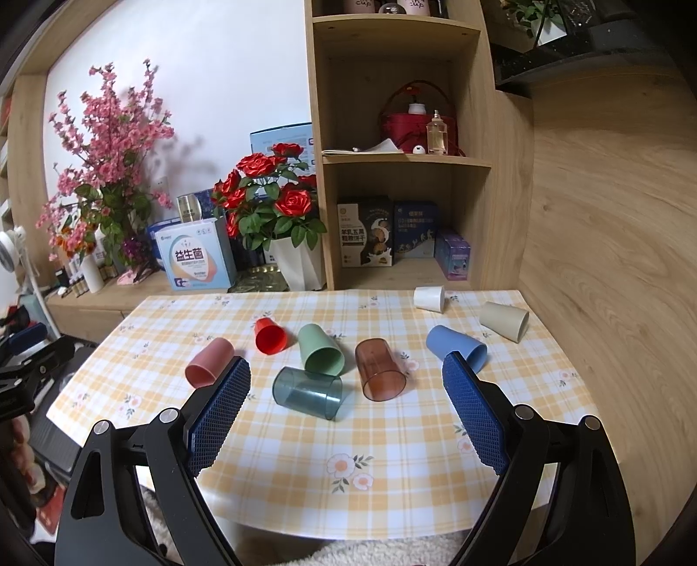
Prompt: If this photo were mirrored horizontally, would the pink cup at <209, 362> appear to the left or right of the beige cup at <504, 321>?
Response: right

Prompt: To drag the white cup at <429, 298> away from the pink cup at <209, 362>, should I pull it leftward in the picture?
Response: no

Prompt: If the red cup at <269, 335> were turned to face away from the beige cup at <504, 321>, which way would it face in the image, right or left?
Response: left

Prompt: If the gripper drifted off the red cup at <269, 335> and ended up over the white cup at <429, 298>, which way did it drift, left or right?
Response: right

